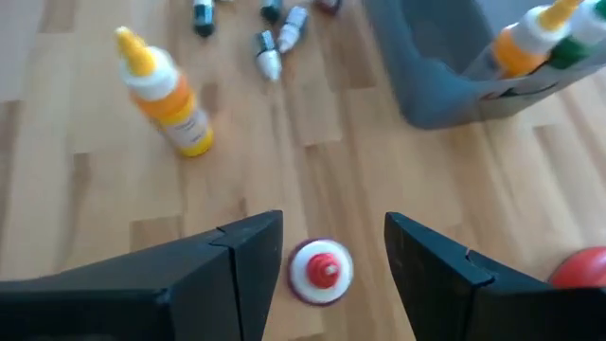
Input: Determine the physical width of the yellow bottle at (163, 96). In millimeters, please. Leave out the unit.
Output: 31
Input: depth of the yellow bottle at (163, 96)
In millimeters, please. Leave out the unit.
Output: 175
